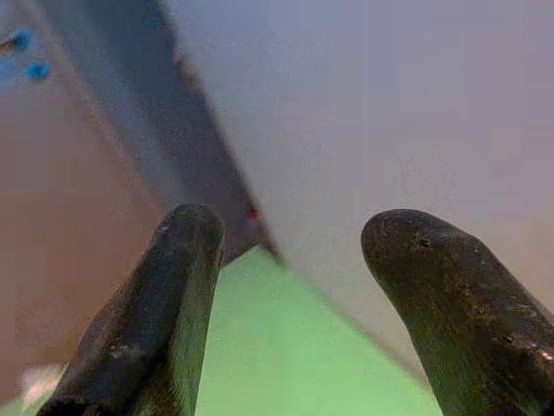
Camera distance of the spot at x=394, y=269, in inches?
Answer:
Roughly 3.5 inches from the viewpoint.
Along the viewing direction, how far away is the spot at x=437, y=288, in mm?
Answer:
73 millimetres or so.
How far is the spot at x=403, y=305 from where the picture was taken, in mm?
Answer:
Around 87 millimetres.
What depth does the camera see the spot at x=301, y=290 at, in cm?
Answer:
The depth is 47.9 centimetres.
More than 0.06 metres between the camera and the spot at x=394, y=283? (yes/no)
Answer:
Yes
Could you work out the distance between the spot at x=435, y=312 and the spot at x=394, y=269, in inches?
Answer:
About 0.6 inches.
